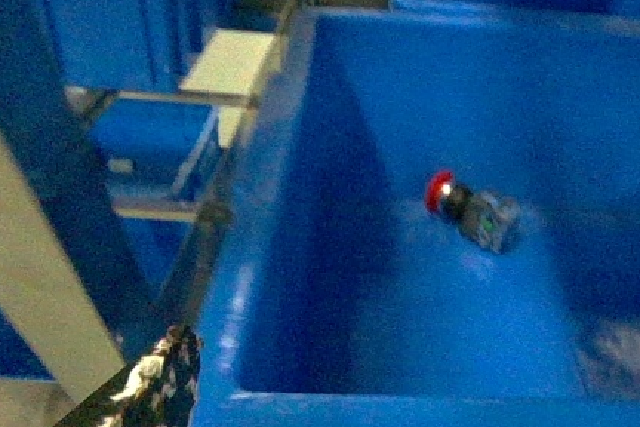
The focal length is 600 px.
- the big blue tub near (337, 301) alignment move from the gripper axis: Left 5.2 cm and down 20.8 cm.
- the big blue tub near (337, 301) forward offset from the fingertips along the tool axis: 26.3 cm.
